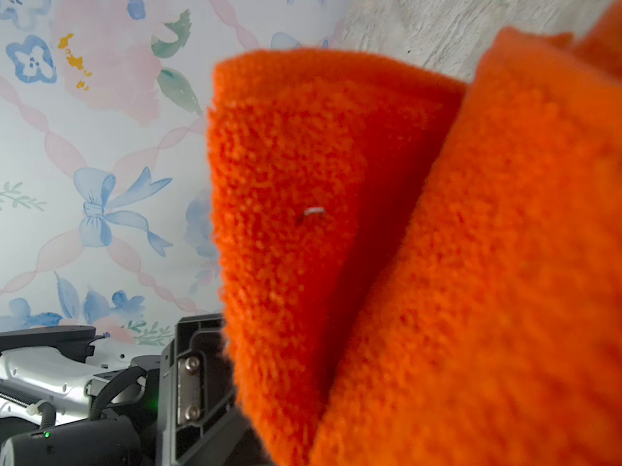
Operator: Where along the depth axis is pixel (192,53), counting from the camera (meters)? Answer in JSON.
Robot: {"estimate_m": 0.647}
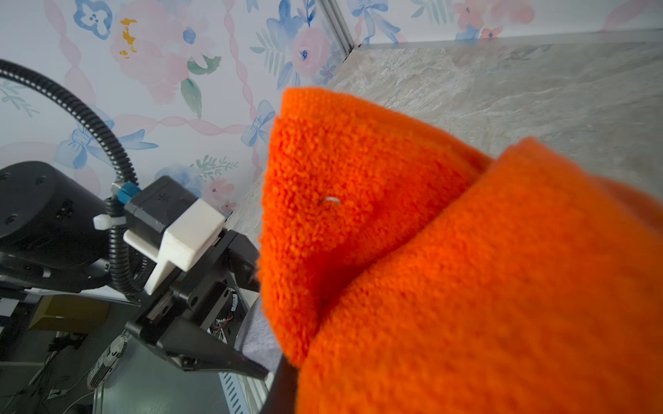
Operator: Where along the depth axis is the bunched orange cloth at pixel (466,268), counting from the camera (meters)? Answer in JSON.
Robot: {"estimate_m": 0.051}
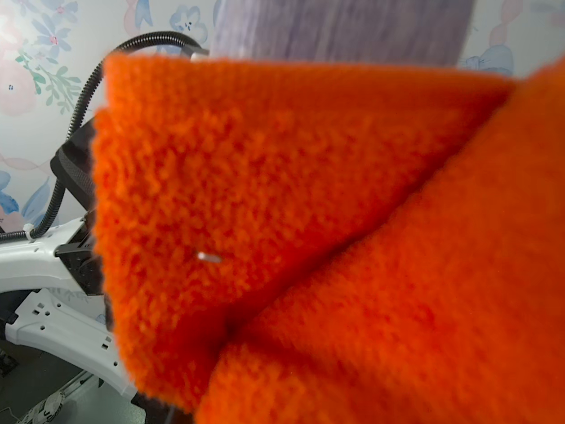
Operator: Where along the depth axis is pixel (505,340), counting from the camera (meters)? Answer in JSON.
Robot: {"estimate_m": 0.054}
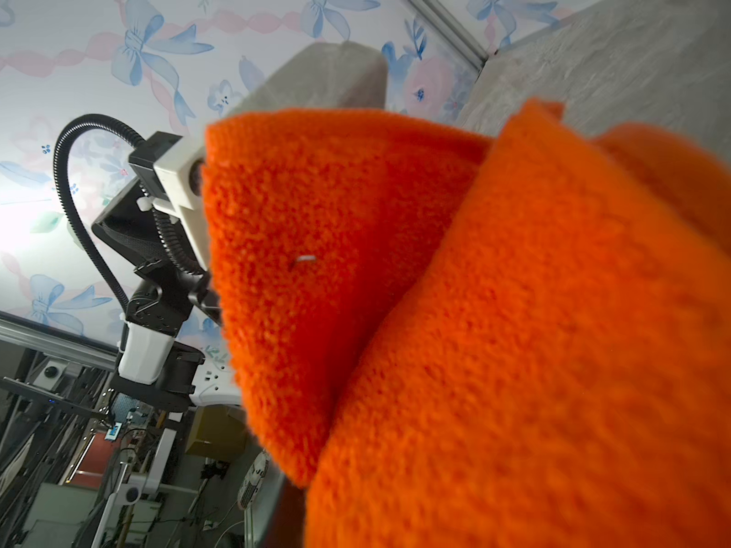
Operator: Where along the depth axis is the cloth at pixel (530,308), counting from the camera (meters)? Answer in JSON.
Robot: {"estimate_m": 0.053}
